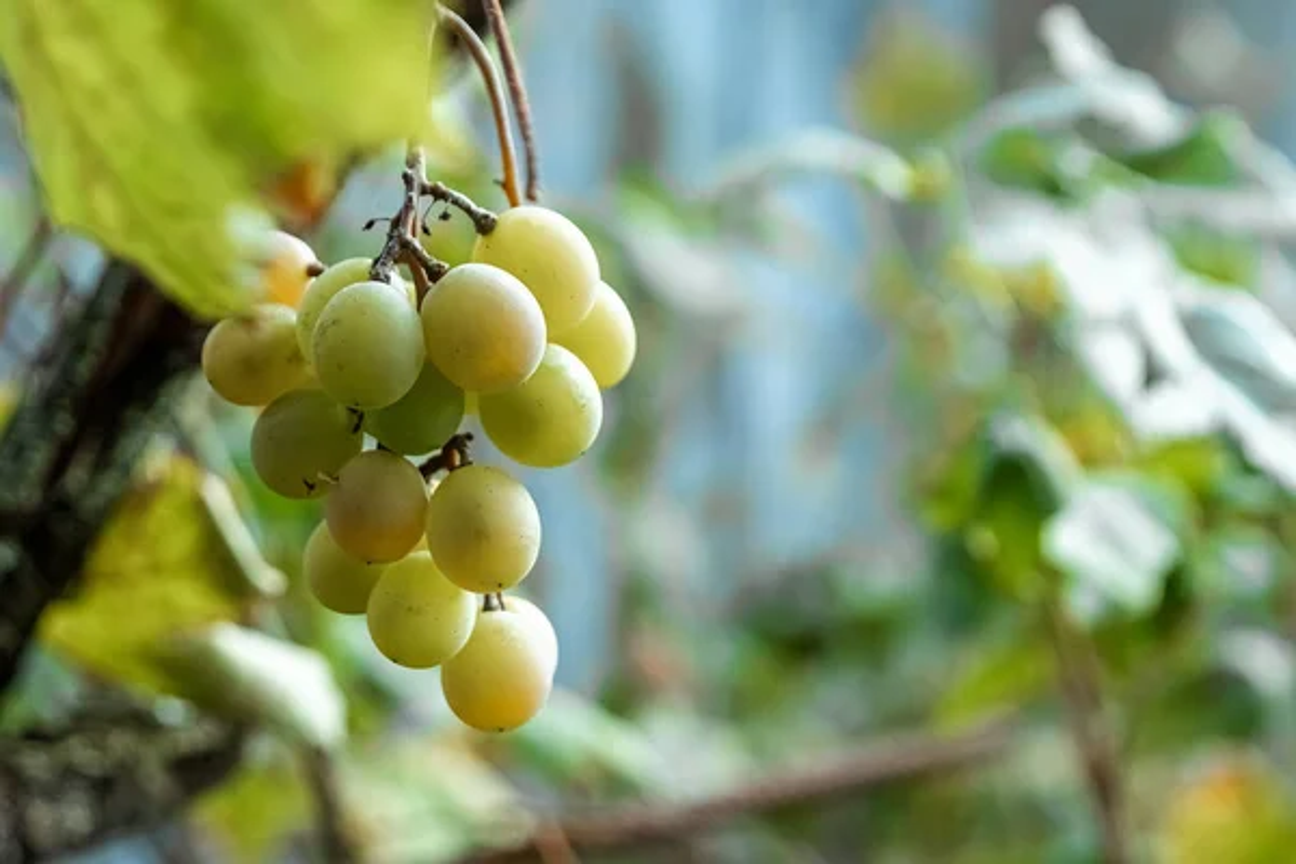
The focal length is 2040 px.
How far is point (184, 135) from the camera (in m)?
0.226
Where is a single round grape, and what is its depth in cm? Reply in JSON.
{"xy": [482, 530], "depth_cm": 28.5}
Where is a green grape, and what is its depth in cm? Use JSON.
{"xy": [482, 329], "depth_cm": 27.4}
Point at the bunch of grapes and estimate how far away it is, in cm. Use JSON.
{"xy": [411, 448], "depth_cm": 29.0}
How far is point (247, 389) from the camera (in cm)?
30.8
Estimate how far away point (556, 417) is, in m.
0.296
